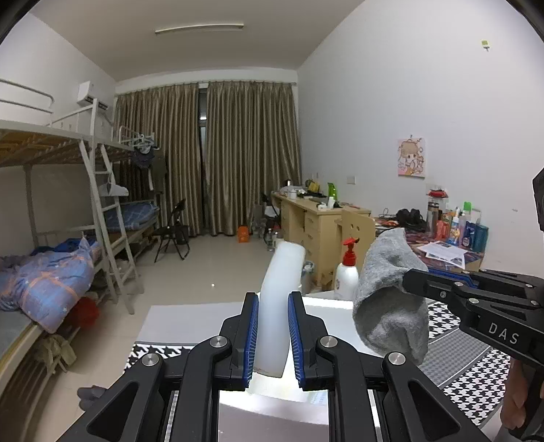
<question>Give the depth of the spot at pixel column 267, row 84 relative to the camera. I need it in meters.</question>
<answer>Its depth is about 3.55m.</answer>
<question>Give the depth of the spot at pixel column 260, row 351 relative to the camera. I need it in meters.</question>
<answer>Its depth is about 0.10m.</answer>
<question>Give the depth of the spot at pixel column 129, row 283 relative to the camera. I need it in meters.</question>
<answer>Its depth is about 2.03m.</answer>
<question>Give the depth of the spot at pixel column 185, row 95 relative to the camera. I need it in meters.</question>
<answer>Its depth is about 3.27m.</answer>
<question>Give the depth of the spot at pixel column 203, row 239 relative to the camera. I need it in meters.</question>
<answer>Its depth is about 3.67m.</answer>
